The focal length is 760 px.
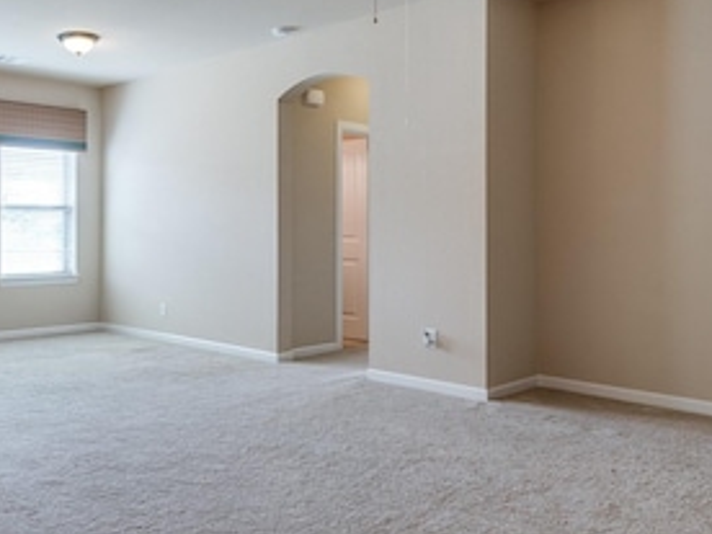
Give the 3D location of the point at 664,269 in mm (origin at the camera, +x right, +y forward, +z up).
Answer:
(1763, 5036, 1)

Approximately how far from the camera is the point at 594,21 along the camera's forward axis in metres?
5.17

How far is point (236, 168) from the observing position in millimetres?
6334

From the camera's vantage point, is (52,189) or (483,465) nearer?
(483,465)

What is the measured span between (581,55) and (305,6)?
5.87ft

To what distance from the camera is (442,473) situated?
3577 mm

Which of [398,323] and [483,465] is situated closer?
[483,465]

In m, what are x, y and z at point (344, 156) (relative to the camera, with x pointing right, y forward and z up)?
(-0.15, 7.36, 1.06)

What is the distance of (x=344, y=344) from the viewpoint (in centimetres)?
722

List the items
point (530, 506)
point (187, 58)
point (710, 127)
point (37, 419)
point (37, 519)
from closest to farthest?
point (37, 519) < point (530, 506) < point (37, 419) < point (710, 127) < point (187, 58)

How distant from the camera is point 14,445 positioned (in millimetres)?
3620

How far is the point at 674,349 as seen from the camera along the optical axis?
503 centimetres

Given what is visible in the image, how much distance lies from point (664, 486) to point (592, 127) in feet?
8.03

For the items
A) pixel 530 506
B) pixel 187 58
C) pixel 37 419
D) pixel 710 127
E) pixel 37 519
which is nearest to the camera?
pixel 37 519

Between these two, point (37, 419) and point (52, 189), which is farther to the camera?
point (52, 189)

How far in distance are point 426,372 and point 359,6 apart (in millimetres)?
2465

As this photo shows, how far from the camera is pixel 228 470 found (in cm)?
343

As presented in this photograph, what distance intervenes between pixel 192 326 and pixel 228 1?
305 cm

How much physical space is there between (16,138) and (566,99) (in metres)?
4.67

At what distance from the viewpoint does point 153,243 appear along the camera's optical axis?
7004 mm

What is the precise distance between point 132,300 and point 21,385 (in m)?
2.40

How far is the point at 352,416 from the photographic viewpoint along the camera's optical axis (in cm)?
450

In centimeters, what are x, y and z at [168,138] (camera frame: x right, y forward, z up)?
(-175, 684, 120)
